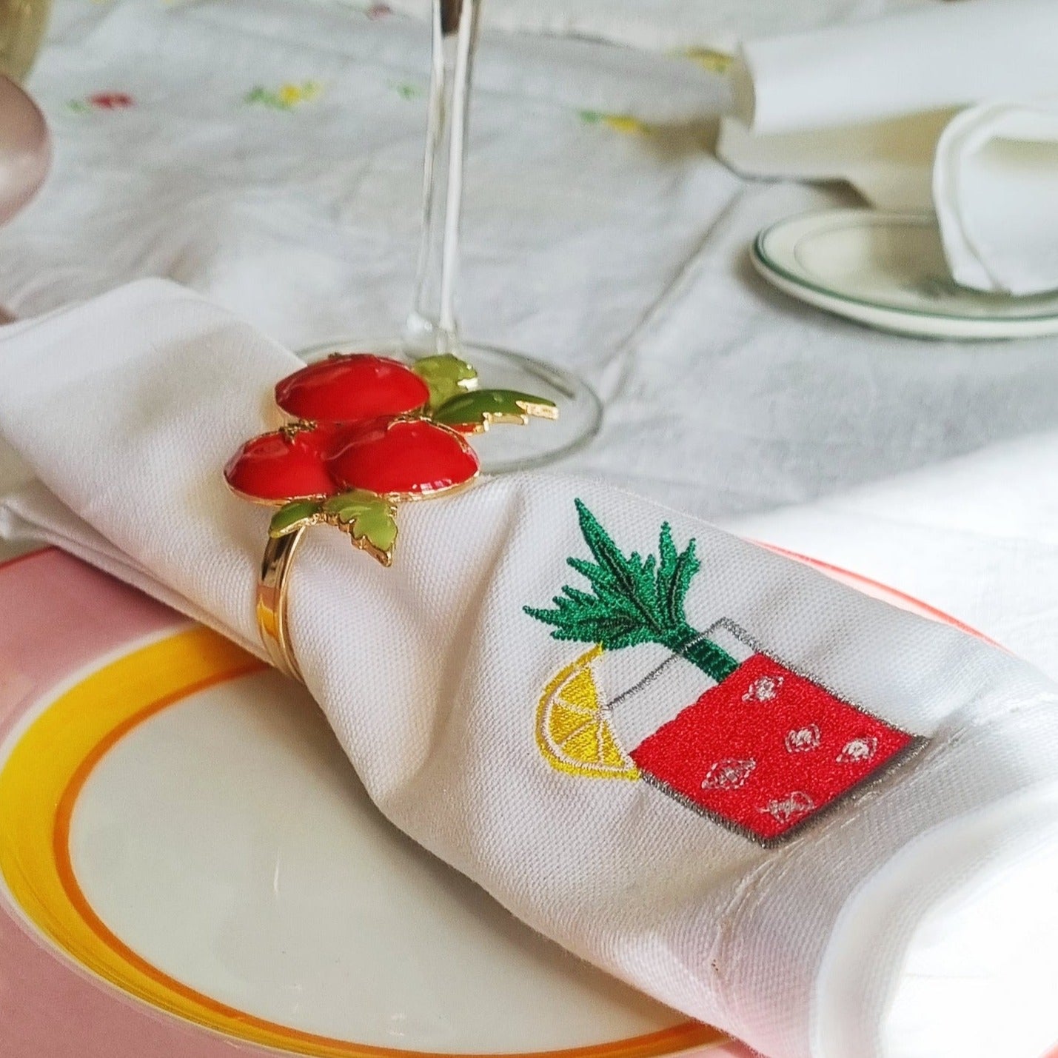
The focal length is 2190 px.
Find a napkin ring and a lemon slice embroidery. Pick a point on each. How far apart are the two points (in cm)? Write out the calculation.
Napkin ring: at (361, 458), depth ~ 39.1 cm
Lemon slice embroidery: at (579, 726), depth ~ 36.2 cm
Difference in the image plane ~ 5.9 cm
Depth difference = 39.1 - 36.2 = 2.9 cm
Total distance = sqrt(difference in the image plane**2 + depth difference**2) = sqrt(5.9**2 + 2.9**2) = 6.6 cm
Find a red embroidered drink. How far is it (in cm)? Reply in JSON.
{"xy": [698, 702], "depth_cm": 35.8}
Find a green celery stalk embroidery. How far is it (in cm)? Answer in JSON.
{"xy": [633, 599], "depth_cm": 37.9}
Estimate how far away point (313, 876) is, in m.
0.38
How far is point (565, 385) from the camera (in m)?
0.59
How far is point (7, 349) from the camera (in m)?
0.46
